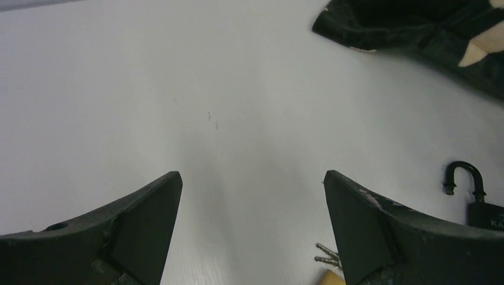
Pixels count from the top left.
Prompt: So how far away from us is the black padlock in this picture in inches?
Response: 11.4 inches

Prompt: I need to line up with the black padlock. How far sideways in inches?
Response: right by 10.4 inches

